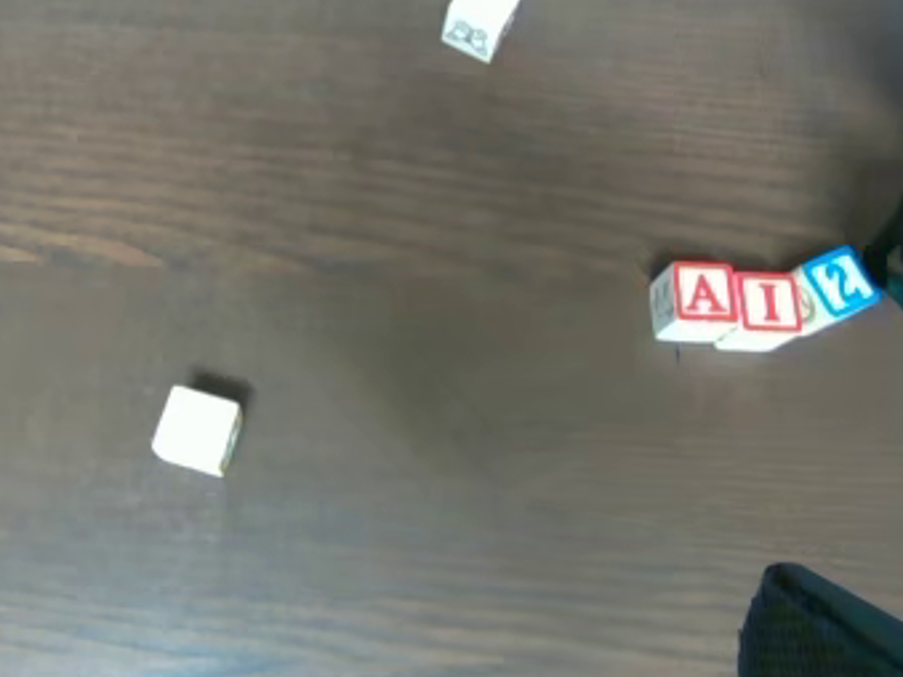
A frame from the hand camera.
### Would the numbered block at (x=768, y=297) have a smaller row number than the pale block at (x=193, y=443) in an image array where row 0 is the top?
Yes

### In this frame rotated by 180 degrees, is the numbered block at (x=768, y=297) to the left or right of the pale block at (x=193, y=443)?
Left

### In a pixel editor, which arrow, right or left, would you hold to drag a marker placed on the cube at (x=483, y=3) over to the pale block at (x=193, y=443)?
Left

### Reading the image from its top edge downward, does the numbered block at (x=768, y=297) come before the pale block at (x=193, y=443)?
Yes

### Were the numbered block at (x=768, y=297) swapped with the cube at (x=483, y=3), would the numbered block at (x=768, y=297) move toward the left side of the frame?
Yes

